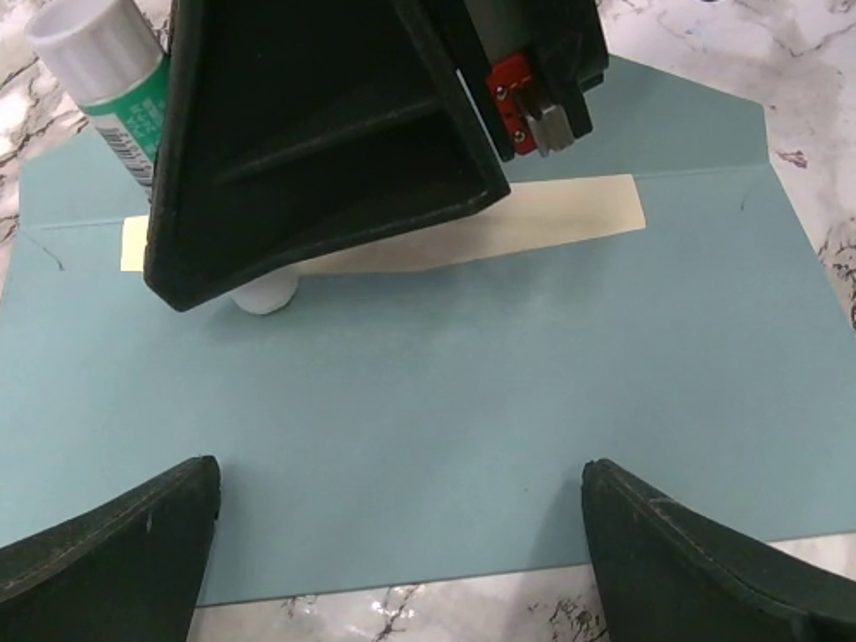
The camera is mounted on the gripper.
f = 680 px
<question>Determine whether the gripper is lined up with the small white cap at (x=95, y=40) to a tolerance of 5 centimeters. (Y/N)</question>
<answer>N.</answer>
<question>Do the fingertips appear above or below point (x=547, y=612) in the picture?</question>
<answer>Above.</answer>
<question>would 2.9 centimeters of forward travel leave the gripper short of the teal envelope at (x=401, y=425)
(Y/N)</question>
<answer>N.</answer>
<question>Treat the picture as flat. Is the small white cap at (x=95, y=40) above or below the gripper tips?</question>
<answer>Above.</answer>
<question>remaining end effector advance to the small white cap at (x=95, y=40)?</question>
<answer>About 1.5 inches.</answer>
